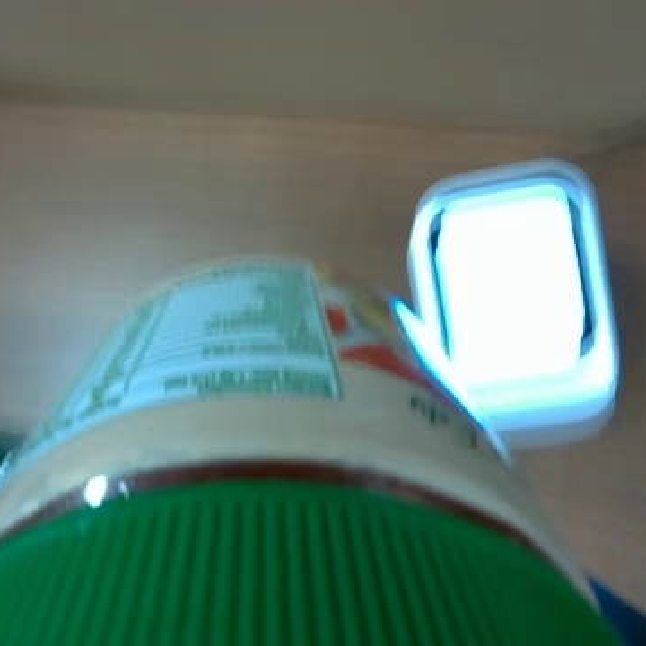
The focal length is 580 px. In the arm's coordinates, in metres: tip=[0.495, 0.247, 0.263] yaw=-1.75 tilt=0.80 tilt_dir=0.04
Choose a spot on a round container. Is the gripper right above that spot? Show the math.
Round container: at (244, 404)
Spot straight below the gripper: (362, 536)
Gap right in the image ≈ 0.006 m, ignoring height (the point only appears left of the landing spot because of the viewpoint)
Gap up in the image ≈ 0.014 m
Image right, in the arm's axes = (cos(yaw), sin(yaw)) = (cos(-1.75), sin(-1.75)) = (-0.178, -0.984)
Image up, in the arm's axes = (-sin(yaw), cos(yaw)) = (0.984, -0.178)
Move = gap right × image right + gap up × image up = 0.006 × (-0.178, -0.984) + 0.014 × (0.984, -0.178) = (0.013, -0.008) m
New position = tip + move = (0.495, 0.247) + (0.013, -0.008) = (0.508, 0.239) m
Distance to move = √(0.013² + (-0.008)²) = 0.015 m
Lined up (within 0.02 m)? 0.015 < 0.02, so yes
